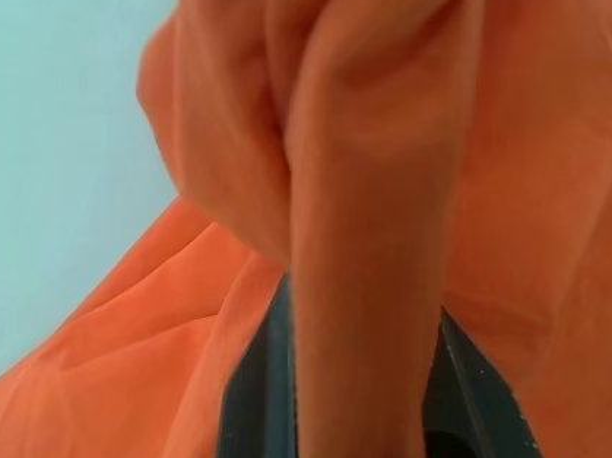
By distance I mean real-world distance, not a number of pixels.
(1) How far apart, point to point, are the spot at (460, 10) and the spot at (362, 339)? Round it.
Solution: 4 centimetres
(2) How far apart, point to point, are the spot at (250, 368) and the spot at (206, 175)? Round it.
Solution: 3 centimetres
(3) How far apart, point to point, are the spot at (291, 439) and the spot at (349, 234)? Round it.
Solution: 2 centimetres
(4) is the camera less than 3 centimetres away from the spot at (291, 439)
Solution: no
